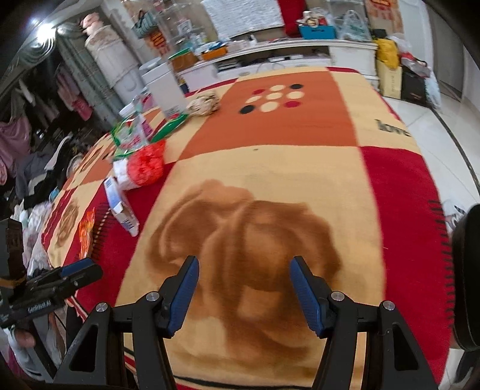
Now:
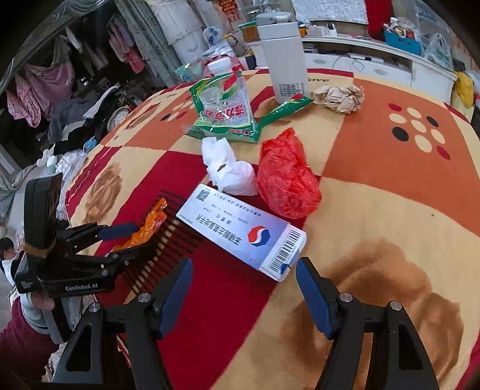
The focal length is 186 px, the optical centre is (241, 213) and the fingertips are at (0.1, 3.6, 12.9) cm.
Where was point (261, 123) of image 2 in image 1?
[152, 142]
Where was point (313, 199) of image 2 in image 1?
[154, 172]
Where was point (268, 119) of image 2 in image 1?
[156, 138]
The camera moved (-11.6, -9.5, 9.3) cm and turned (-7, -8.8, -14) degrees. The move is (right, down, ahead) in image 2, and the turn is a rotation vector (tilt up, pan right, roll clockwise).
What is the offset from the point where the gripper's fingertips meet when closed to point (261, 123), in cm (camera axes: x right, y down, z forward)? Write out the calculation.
Match in image 1: (152, 142)
Lens distortion: too large to triangulate
Depth ≈ 24.0 cm
Right of the camera ≈ 2.8 cm
Down from the camera ≈ -12.8 cm
From the fingertips = (right, down, depth) - fingertips = (2.8, -12.8, 24.0) - (0.1, 3.6, 12.9) = (2.7, -16.4, 11.1) cm
Between the fingers? no
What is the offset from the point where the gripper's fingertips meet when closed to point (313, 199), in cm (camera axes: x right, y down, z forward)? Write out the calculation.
Match in image 1: (154, 172)
Lens distortion: too large to triangulate
Depth ≈ 13.0 cm
Right of the camera ≈ 5.3 cm
Down from the camera ≈ -1.1 cm
From the fingertips = (right, down, depth) - fingertips = (5.3, -1.1, 13.0) - (0.1, 3.6, 12.9) = (5.2, -4.7, 0.1) cm
Between the fingers? no
